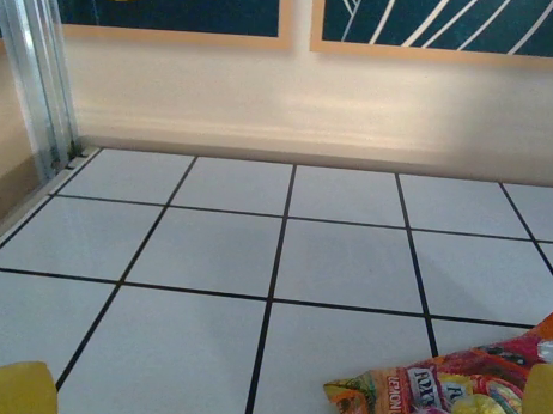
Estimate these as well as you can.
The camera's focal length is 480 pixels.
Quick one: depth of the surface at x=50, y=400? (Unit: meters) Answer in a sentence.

The surface at x=50, y=400 has a depth from the camera of 0.092m.

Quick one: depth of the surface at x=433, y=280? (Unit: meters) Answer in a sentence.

The surface at x=433, y=280 has a depth from the camera of 0.328m.

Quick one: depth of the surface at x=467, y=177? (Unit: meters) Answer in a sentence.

The surface at x=467, y=177 has a depth from the camera of 0.491m.

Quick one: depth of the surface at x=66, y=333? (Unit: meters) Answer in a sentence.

The surface at x=66, y=333 has a depth from the camera of 0.276m.

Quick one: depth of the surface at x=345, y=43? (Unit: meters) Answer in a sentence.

The surface at x=345, y=43 has a depth from the camera of 0.446m.

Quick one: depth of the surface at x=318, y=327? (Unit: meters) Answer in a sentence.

The surface at x=318, y=327 has a depth from the camera of 0.285m.

